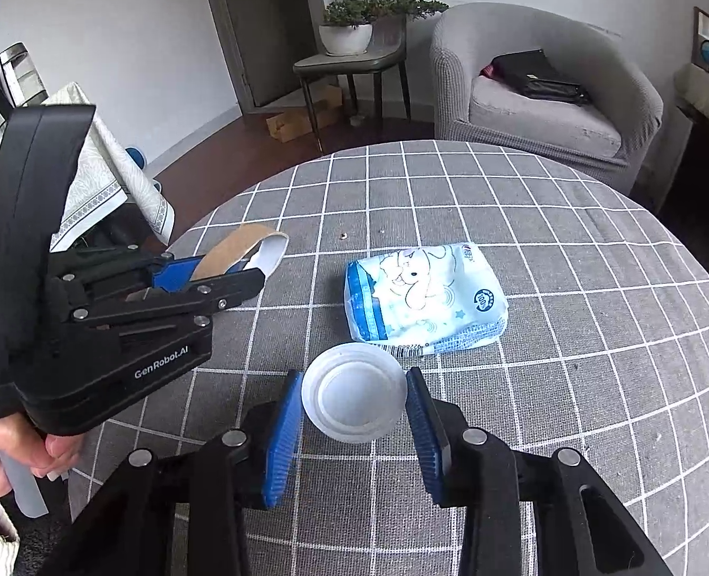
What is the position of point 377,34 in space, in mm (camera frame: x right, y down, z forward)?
(100, -1101, 1090)

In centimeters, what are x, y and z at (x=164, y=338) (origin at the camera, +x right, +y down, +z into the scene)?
(-7.1, 1.9, 10.5)

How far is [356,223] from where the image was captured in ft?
0.719

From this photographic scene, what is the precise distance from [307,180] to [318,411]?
0.203 meters

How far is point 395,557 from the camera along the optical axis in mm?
94

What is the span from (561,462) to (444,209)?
186 mm

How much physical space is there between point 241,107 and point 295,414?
250.4 cm

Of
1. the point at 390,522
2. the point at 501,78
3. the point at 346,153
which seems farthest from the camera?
the point at 501,78

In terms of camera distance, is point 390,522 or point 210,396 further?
point 210,396

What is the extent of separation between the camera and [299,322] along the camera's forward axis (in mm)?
174

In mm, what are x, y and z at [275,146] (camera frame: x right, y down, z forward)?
(-405, -727, 1525)

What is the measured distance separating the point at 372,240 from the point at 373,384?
109 mm

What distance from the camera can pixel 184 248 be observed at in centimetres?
22.9

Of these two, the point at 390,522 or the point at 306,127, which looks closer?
the point at 390,522

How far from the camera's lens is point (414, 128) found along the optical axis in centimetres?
143.4

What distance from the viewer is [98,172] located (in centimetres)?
44.1

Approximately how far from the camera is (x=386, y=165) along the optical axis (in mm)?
264

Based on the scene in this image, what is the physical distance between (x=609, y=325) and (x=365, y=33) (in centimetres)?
137.1

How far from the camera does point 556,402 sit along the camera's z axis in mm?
124

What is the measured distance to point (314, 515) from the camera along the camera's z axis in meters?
0.109

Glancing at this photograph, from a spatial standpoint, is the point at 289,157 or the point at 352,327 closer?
the point at 352,327

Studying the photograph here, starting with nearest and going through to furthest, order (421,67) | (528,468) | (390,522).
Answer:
(528,468), (390,522), (421,67)

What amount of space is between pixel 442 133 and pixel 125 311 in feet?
3.154
